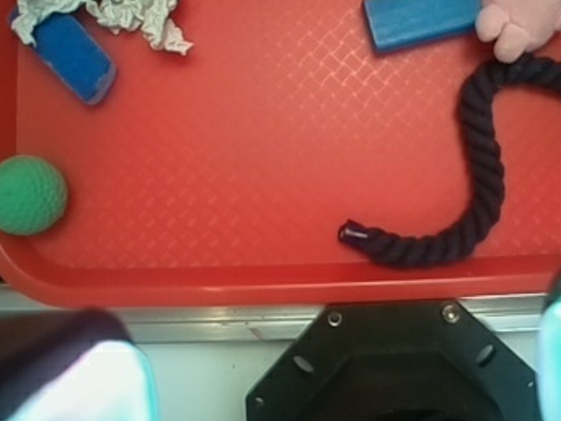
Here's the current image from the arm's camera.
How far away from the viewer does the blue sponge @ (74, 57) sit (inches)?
12.6 inches
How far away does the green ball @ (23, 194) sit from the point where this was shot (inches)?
12.3 inches
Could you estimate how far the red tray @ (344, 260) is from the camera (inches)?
12.4 inches
